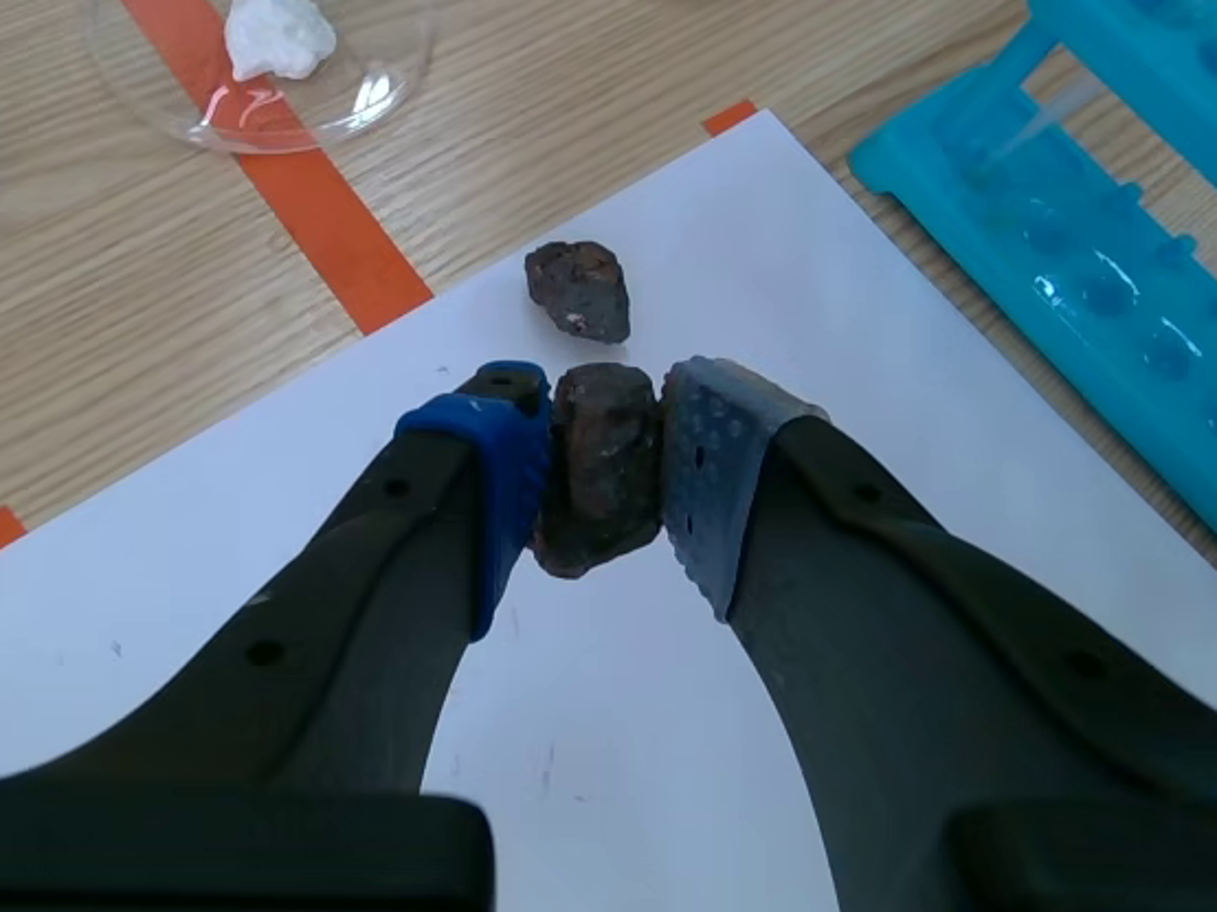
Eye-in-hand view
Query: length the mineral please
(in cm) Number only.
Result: 3.5
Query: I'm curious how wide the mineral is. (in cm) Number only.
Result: 1.9
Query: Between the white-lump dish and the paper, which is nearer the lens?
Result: paper
